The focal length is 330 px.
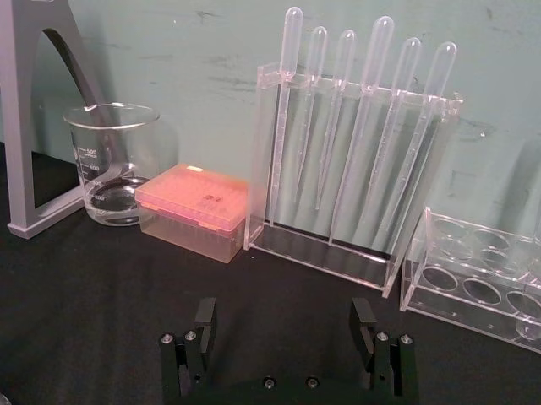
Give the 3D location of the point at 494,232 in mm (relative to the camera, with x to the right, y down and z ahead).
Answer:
(218, 29, 318)

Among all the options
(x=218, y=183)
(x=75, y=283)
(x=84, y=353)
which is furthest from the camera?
(x=218, y=183)

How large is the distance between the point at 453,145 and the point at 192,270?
0.890 feet

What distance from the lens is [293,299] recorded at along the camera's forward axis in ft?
0.997

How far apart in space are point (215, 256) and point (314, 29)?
23.7cm

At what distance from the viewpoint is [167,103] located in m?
0.394

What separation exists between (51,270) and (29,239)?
0.062m

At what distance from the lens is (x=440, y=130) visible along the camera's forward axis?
269 mm

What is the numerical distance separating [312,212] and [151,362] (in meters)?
0.224

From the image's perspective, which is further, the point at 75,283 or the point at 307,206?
the point at 307,206

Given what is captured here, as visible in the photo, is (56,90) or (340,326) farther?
(56,90)

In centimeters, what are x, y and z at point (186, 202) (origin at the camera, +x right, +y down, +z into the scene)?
(-8.2, 0.0, 33.5)

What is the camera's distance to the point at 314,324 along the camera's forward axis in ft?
0.924

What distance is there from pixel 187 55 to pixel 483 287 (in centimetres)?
37.3

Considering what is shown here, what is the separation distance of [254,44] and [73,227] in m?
0.274

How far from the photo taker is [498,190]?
0.305 metres

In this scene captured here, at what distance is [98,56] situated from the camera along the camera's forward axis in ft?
1.305

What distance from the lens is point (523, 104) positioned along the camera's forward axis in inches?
10.56

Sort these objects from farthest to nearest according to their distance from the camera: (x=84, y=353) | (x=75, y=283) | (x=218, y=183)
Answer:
1. (x=218, y=183)
2. (x=75, y=283)
3. (x=84, y=353)

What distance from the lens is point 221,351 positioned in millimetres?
251

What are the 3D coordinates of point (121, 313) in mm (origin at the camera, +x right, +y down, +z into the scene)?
(-121, 91, 272)

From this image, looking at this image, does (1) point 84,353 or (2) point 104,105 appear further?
(2) point 104,105

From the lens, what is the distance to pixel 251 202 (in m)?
0.342
